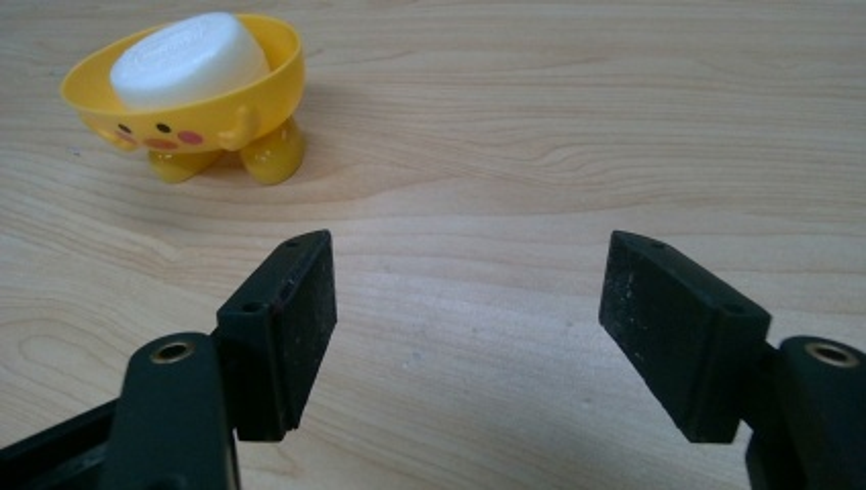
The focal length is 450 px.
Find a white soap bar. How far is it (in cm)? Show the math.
Location: (197, 60)
Edge pixels: (115, 88), (251, 39)
Size in the image = √((251 − 115)² + (88 − 39)²) = 145 px
Physical size ≈ 6.1 cm
Depth = focal length × physical size / size in the image = 450 × 6.1 / 145 = 18.9 cm
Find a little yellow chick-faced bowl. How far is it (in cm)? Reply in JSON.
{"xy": [239, 119], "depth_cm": 18.8}
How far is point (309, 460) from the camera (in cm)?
14.6
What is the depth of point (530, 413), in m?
0.142
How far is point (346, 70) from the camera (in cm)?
27.6
